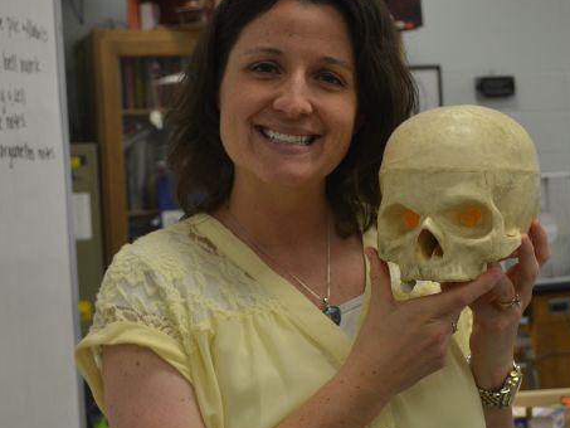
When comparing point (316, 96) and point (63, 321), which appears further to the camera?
point (63, 321)

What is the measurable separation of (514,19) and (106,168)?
2450 millimetres

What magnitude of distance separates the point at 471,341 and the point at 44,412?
0.82m

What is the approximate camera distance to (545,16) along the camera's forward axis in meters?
5.14

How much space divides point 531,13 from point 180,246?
431 centimetres

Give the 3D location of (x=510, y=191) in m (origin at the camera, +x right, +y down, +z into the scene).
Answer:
(0.31, -0.03, 1.22)

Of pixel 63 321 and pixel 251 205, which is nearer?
pixel 251 205

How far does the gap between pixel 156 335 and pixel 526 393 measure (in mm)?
1543

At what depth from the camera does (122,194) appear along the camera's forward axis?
14.7ft

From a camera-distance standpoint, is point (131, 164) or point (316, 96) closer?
point (316, 96)

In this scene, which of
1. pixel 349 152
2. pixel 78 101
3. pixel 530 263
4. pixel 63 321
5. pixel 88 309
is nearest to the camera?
pixel 530 263

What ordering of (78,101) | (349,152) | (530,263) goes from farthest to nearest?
(78,101)
(349,152)
(530,263)

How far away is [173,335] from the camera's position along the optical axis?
119cm

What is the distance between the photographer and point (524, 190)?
4.06 ft

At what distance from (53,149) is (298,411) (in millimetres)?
891

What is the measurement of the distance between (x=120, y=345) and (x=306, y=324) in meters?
0.25

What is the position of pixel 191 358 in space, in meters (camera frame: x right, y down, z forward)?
(-0.12, 0.19, 1.19)

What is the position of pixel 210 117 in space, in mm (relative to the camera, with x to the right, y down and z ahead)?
(-119, -155, 1451)

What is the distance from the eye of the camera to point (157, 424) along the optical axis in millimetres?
1143

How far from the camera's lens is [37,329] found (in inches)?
66.0

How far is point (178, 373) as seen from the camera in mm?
1168

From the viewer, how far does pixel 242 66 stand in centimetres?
130

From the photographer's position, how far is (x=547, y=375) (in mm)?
4271
